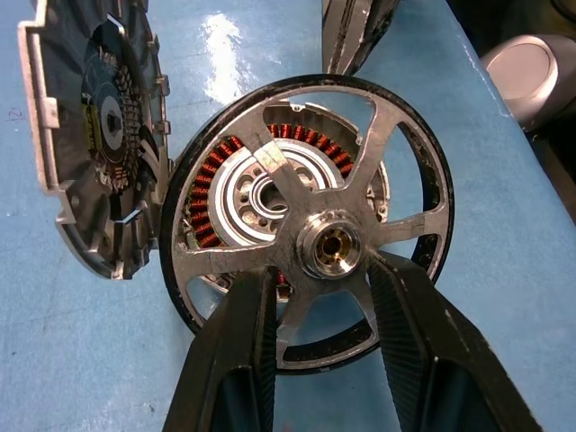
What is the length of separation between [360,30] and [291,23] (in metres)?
0.09

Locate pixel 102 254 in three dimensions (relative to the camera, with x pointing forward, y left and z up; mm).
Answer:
(84, 44, -8)

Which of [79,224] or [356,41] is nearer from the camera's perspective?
[79,224]

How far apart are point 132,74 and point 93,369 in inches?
4.77

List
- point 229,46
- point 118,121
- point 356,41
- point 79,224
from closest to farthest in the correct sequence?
point 79,224, point 118,121, point 356,41, point 229,46

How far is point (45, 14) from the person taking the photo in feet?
0.22

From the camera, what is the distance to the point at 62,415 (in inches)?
5.59

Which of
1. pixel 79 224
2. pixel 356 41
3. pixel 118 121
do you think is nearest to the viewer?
pixel 79 224

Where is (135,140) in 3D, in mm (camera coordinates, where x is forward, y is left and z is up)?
(110, 47, 24)

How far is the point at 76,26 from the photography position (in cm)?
8.0

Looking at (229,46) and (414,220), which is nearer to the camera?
(414,220)

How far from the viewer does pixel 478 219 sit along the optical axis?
6.81 inches

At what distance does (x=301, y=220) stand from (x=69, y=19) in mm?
69

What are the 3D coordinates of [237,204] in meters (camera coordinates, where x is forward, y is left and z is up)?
(0.127, 0.018, 0.005)

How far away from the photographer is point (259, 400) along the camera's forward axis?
0.210 feet

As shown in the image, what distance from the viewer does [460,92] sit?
0.670ft

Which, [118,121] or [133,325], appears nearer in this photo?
[118,121]

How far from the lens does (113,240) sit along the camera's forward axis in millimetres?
92

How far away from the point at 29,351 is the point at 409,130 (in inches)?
6.94

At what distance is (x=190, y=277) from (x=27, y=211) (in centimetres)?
13.1

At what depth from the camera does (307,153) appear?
0.442 ft

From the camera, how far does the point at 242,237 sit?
0.12 m

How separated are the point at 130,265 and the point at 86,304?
0.272 ft
